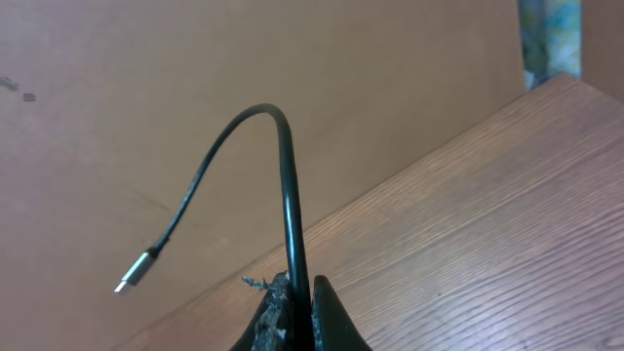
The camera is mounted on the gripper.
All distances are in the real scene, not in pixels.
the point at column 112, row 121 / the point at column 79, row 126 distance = 1.8 inches.
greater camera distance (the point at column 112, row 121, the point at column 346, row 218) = The point at column 346, row 218.
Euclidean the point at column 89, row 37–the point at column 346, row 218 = 20.6 inches.
